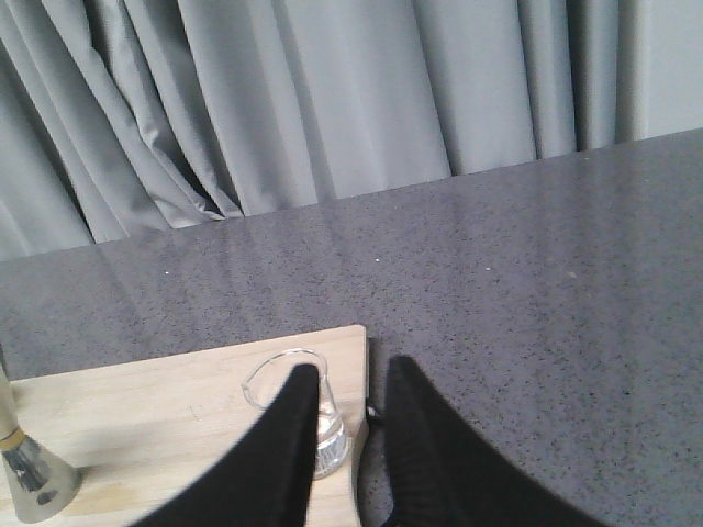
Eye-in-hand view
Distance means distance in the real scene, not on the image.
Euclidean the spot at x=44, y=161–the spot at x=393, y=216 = 49.3 centimeters.
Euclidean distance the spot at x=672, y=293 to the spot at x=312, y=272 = 32.7 centimeters.
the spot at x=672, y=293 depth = 41.0 centimeters.
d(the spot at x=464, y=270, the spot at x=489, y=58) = 28.9 centimeters.
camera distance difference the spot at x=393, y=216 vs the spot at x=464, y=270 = 14.1 centimeters.
